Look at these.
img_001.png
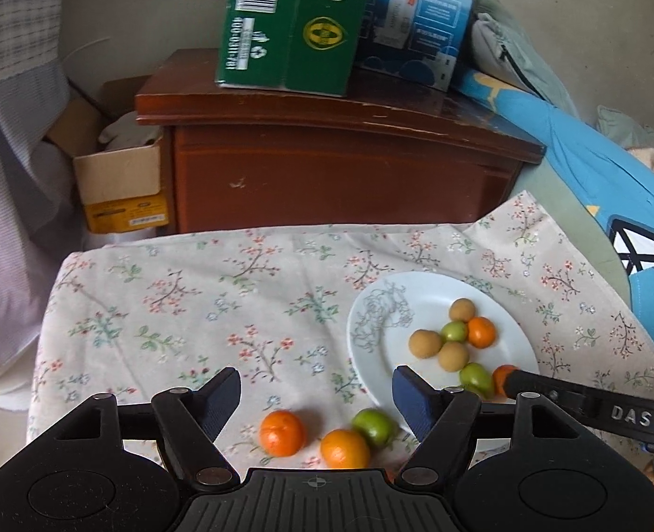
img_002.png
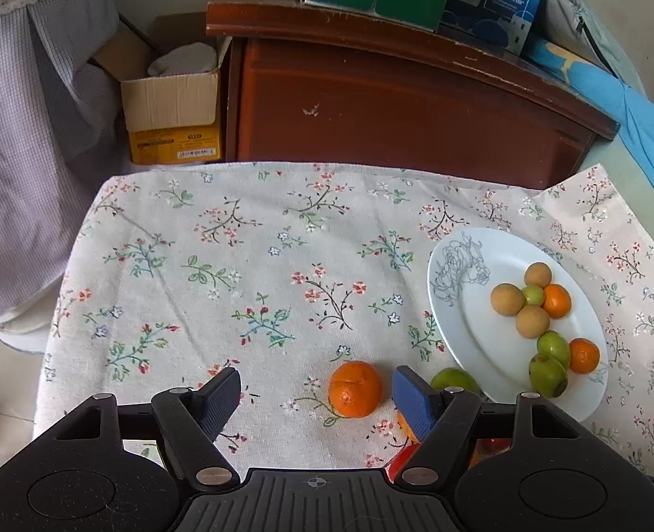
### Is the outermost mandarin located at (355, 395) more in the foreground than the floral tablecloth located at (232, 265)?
yes

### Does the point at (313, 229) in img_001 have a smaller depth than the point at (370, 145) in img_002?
no

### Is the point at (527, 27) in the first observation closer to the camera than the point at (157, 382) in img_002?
no

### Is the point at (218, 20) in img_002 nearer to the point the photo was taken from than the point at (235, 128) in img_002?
yes

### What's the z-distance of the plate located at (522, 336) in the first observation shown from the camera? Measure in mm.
about 339 mm

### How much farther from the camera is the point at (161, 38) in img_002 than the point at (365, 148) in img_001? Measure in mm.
165 mm

